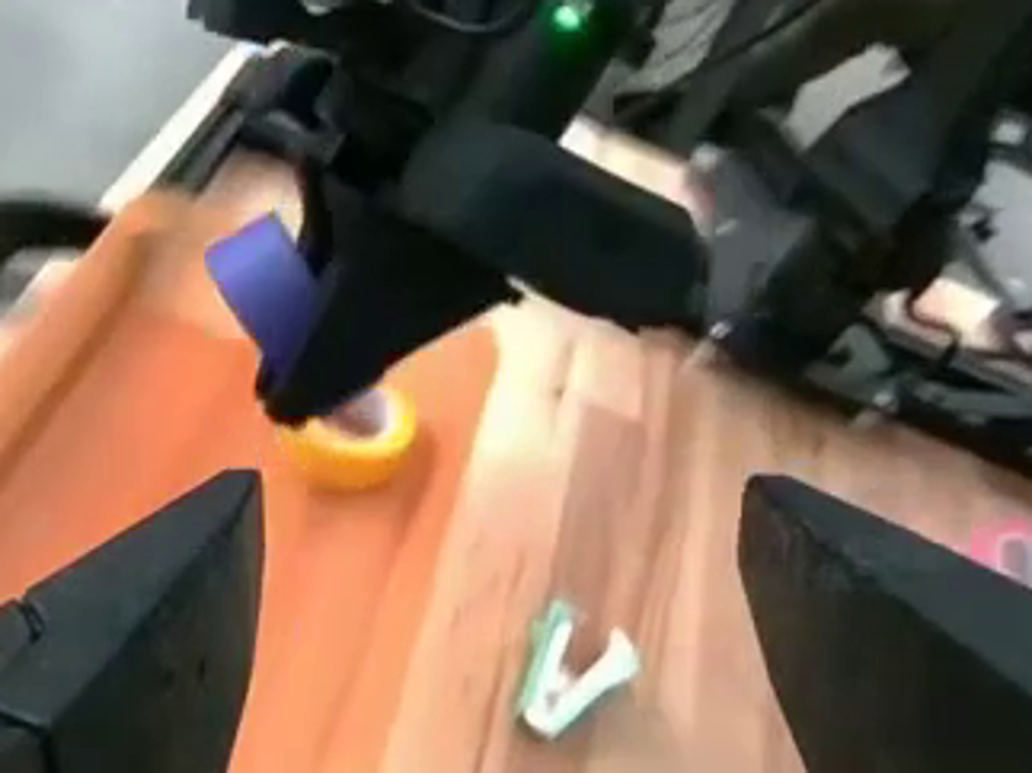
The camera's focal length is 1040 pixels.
Does hugging the left side of the frame give more or less clearance from the purple tape roll at (263, 276) than hugging the right side?
A. more
B. less
B
If someone said the purple tape roll at (263, 276) is nearer the camera than the yellow roll at (349, 448), would they be right or wrong?
A. wrong
B. right
B
